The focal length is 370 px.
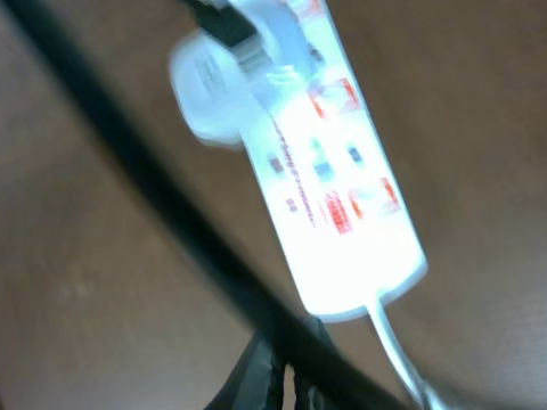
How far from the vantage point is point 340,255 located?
188 mm

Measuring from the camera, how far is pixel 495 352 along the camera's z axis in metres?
0.186

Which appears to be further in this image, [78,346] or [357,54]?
[78,346]

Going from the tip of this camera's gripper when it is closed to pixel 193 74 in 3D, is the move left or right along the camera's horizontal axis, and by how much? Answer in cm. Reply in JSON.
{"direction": "left", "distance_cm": 4.0}

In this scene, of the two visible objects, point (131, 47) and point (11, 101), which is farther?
point (11, 101)

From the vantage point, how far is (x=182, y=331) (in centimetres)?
25.2

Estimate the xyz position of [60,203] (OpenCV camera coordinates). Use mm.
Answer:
(-164, -1, 287)

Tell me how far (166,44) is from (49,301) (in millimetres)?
217

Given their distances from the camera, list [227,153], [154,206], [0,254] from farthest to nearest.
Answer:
[0,254] > [154,206] > [227,153]

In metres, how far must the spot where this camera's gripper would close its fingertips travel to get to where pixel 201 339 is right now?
0.169

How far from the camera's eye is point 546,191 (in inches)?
6.95

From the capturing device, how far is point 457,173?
19.0 centimetres

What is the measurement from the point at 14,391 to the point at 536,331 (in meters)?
0.383

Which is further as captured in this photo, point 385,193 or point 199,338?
point 199,338

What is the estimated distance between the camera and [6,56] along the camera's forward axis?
0.303m

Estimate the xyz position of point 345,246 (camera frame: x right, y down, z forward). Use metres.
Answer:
(0.037, 0.021, 0.186)

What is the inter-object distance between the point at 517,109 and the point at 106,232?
0.883 ft

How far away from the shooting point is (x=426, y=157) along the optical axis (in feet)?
0.640

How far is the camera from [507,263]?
18.3 cm

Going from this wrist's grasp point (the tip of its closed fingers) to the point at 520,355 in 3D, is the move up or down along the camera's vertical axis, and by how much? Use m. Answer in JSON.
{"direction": "down", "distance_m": 0.042}

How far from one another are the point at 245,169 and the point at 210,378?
0.140 meters

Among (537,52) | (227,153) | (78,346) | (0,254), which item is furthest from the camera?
(0,254)

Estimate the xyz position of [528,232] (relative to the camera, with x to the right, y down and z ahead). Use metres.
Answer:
(0.127, 0.014, 0.180)

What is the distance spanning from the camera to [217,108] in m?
0.171

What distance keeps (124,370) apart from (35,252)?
0.120 meters

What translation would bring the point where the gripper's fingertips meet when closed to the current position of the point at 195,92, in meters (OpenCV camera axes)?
(-0.038, -0.087, 0.079)

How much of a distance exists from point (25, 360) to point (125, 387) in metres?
0.103
